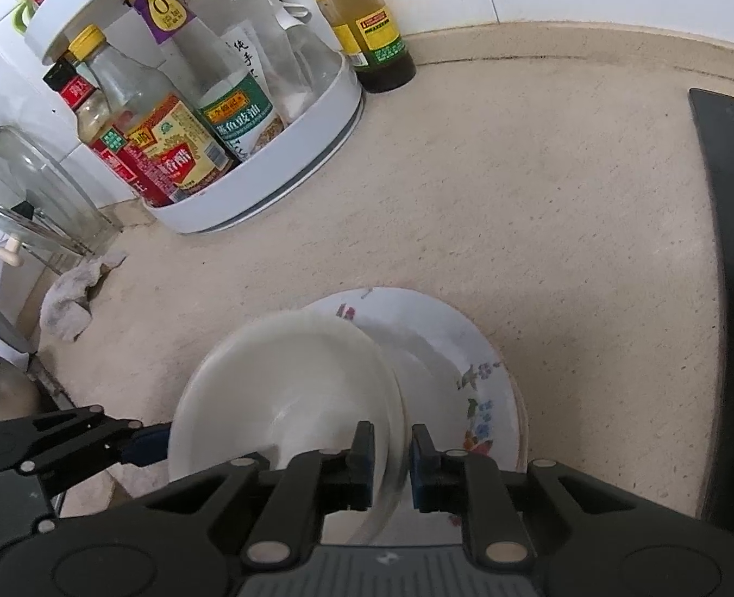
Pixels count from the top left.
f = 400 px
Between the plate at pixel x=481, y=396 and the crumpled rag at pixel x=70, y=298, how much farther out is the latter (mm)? 295 mm.
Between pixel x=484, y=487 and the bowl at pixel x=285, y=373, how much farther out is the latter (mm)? 107 mm.
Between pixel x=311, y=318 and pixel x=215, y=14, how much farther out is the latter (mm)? 155 mm.
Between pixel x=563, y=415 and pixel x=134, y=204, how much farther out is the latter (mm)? 337 mm.
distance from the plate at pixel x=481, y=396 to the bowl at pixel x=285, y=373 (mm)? 90 mm.
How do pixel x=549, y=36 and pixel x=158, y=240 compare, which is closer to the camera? Pixel x=549, y=36.
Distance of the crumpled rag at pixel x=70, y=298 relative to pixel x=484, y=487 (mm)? 601 mm.
